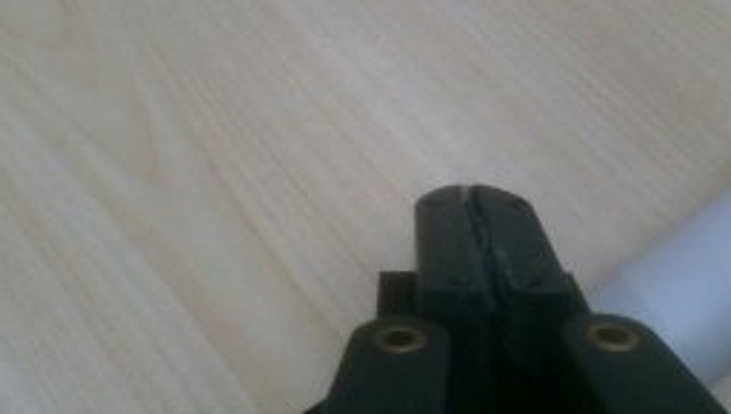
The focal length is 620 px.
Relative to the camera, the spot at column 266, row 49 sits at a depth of 14.8 centimeters.
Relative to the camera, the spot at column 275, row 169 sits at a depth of 13.7 centimeters.
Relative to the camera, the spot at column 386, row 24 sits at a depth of 14.8 centimeters.
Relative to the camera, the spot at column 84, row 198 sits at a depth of 14.0 centimeters.
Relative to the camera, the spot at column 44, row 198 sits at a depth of 14.1 centimeters.
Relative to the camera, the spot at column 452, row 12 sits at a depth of 14.7 centimeters.
